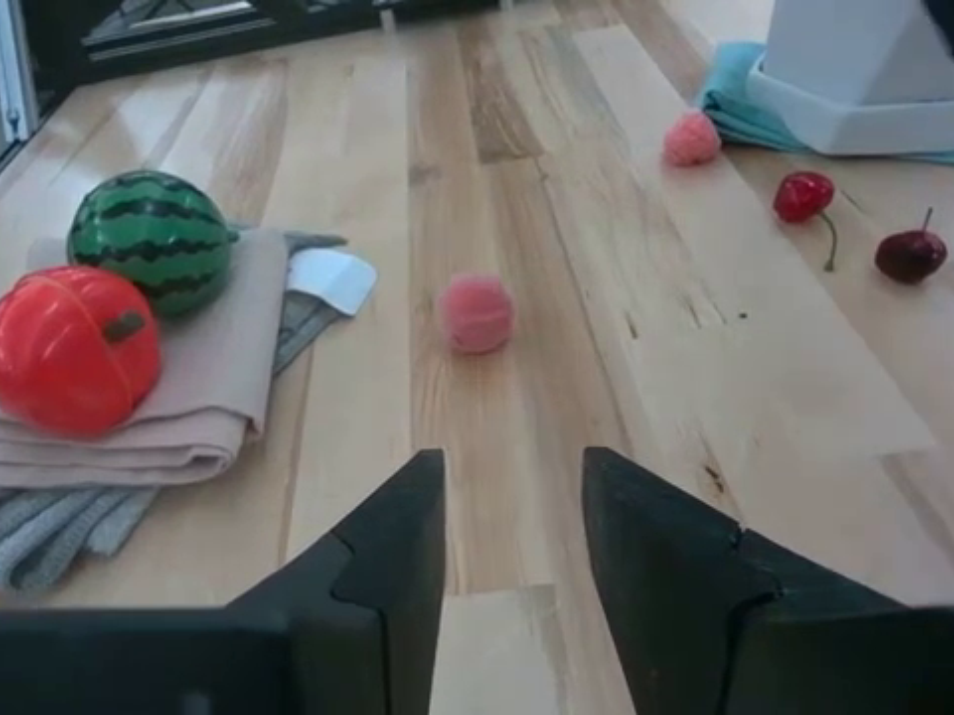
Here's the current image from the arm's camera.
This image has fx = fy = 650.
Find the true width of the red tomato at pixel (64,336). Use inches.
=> 2.3
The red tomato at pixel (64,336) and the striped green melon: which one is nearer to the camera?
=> red tomato
